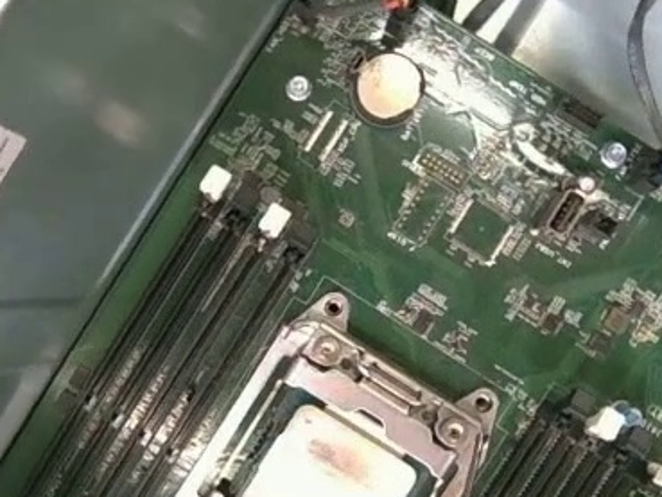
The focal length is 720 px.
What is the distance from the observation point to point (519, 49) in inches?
9.68

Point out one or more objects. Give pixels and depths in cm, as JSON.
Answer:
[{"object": "pale silvery-beige square cpu", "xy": [320, 479], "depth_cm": 21.3}, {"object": "green circuit board", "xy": [510, 217], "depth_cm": 22.8}, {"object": "thin dark-silvery square cover plate", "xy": [400, 374], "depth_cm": 21.9}]

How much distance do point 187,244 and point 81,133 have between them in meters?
0.079

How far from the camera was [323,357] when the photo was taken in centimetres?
21.5

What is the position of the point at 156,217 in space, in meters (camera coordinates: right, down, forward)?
(-0.055, -0.009, 0.223)

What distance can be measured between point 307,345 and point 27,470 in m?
0.098

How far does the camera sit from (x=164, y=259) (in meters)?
0.223

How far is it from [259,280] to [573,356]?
0.102 m

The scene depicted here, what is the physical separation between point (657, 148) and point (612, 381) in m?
0.079

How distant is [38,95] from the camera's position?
0.387 feet

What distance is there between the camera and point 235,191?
0.681 ft

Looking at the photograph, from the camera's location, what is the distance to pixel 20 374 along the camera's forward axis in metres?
0.198

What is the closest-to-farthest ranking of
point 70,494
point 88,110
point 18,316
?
point 88,110, point 18,316, point 70,494

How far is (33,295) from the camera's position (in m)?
0.167

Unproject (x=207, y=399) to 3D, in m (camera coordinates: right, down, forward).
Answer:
(-0.039, 0.047, 0.218)

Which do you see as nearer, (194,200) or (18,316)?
(18,316)

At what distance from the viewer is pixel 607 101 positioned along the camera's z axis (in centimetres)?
24.5
